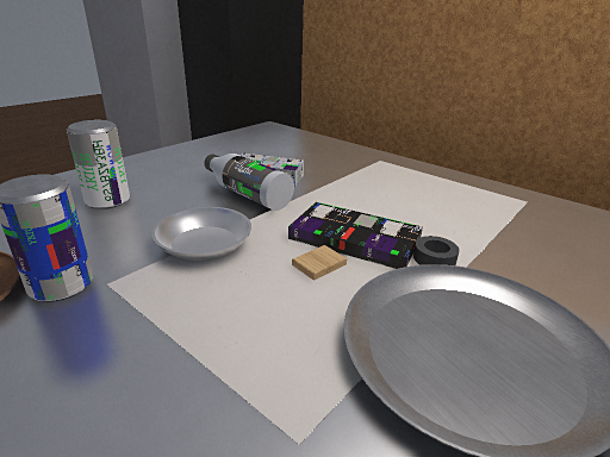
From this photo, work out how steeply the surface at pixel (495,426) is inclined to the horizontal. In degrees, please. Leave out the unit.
0
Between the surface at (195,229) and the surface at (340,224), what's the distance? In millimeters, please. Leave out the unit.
202
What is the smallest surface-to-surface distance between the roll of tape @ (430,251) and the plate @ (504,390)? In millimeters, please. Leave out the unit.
17
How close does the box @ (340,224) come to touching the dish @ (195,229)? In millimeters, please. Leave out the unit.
49
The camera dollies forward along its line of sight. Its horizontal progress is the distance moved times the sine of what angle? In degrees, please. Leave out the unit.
61
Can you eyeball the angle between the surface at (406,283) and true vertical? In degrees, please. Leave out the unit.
62
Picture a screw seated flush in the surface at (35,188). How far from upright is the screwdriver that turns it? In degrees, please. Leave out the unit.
1
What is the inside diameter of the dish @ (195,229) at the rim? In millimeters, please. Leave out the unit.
119
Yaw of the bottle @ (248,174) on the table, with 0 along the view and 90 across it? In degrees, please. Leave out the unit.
47
